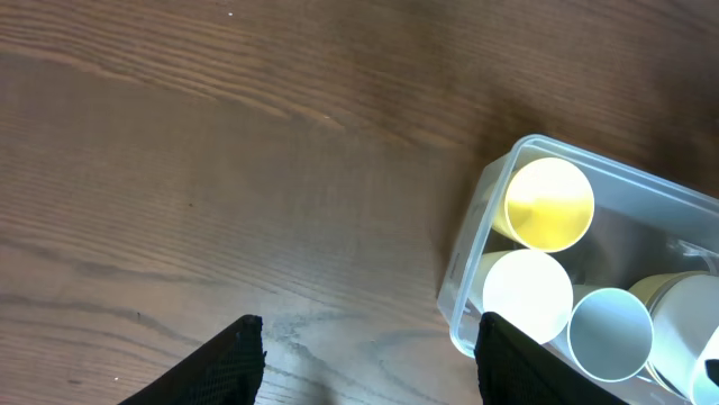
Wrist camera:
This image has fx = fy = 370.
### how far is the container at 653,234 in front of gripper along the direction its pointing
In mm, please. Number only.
266

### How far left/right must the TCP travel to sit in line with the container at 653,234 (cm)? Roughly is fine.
right 31

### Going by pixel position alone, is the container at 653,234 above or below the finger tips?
above

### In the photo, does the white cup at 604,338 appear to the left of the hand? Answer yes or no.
no

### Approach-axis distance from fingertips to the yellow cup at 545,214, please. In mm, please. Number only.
216

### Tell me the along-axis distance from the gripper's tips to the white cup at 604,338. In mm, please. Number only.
169

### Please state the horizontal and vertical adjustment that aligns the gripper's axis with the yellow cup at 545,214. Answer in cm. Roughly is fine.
right 16 and down 8

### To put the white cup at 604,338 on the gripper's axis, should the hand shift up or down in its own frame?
down

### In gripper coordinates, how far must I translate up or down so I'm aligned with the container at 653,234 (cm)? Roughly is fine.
down 13

